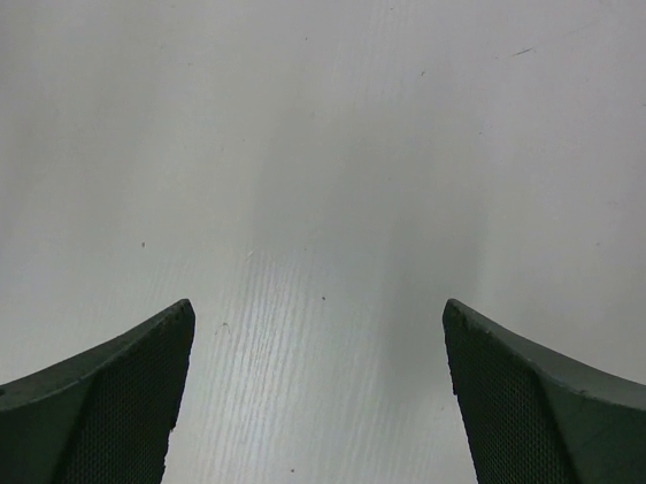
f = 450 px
Measured in 3D, the distance from the surface at (61,256) to the surface at (405,21) is 29.3 cm.
The surface at (307,67) lies at a distance from the surface at (36,268) of about 24.5 cm.
Measured in 3D, the distance from the surface at (229,92) to the surface at (79,313) is 18.8 cm.
The camera is separated from the surface at (79,313) by 31.3 cm.
